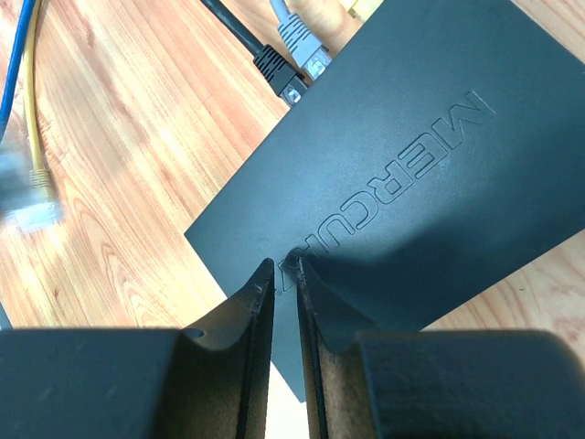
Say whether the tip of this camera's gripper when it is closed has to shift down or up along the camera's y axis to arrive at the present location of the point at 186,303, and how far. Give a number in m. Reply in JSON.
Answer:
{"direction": "down", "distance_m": 0.033}

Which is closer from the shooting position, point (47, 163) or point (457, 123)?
point (457, 123)

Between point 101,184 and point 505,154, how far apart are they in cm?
24.0

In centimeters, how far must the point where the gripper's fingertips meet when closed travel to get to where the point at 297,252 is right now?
0.8

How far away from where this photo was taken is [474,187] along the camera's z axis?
0.381 feet

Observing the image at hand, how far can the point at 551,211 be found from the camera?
107mm

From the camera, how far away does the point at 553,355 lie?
0.03 meters

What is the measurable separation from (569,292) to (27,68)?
35.6 cm

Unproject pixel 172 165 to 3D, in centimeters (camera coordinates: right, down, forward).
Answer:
(-6.9, -3.1, 21.1)

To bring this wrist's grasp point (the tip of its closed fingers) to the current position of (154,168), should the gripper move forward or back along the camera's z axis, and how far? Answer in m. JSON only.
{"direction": "forward", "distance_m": 0.069}

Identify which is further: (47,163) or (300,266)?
(47,163)

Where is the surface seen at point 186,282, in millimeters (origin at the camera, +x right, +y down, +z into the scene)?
(-63, 39, 217)

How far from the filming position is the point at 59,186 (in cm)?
26.7

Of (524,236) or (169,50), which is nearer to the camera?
(524,236)

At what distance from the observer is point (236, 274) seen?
0.17 meters

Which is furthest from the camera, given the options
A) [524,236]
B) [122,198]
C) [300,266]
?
[122,198]

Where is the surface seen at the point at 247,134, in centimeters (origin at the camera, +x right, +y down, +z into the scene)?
(-2.1, -4.3, 18.4)

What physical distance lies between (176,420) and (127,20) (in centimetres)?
24.6

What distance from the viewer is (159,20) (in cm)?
20.3

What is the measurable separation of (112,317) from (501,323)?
24.4 cm

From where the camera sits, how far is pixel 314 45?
144 millimetres

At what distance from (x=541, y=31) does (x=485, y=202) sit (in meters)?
0.05

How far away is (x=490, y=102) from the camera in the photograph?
11.1 cm

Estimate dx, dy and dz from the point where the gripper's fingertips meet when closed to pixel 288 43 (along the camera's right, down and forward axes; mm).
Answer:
(1, -94, 1)

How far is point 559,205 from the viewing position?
106 millimetres

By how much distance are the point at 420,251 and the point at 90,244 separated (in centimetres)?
23.2

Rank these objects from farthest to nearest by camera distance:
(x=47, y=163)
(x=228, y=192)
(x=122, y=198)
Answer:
(x=47, y=163)
(x=122, y=198)
(x=228, y=192)
